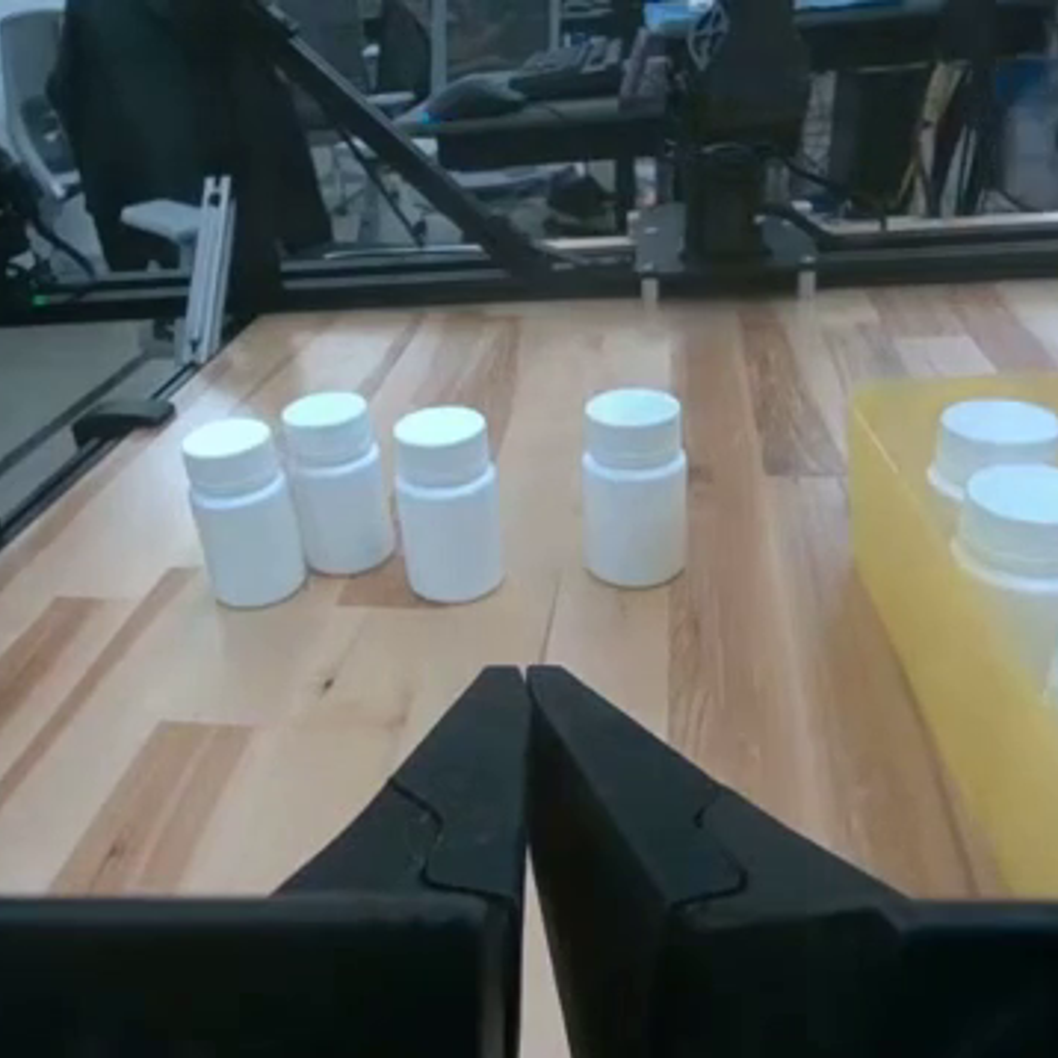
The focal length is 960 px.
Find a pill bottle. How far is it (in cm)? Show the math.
Pixel: (332, 453)
Endpoints: (321, 393), (353, 570)
Apparent size = sqrt((353 - 321)^2 + (570 - 393)^2) = 180 px
True size: about 7.6 cm
Depth = focal length * true size / apparent size = 960 * 7.6 / 180 = 40.5 cm
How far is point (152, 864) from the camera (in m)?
0.285
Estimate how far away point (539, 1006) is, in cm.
23.5
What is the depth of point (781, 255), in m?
0.673
